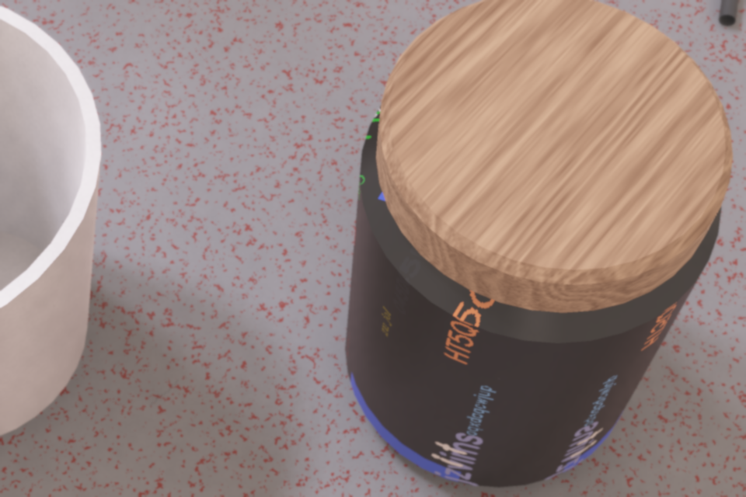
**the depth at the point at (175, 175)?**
Close to 367 millimetres.

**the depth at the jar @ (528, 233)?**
Close to 237 millimetres.

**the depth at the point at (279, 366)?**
Close to 339 millimetres.

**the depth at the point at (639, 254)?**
Close to 236 millimetres.

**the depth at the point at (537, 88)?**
Close to 254 millimetres.

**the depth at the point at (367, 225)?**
Close to 263 millimetres.

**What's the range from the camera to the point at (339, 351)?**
Approximately 342 millimetres.

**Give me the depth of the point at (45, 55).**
Maybe 286 millimetres.

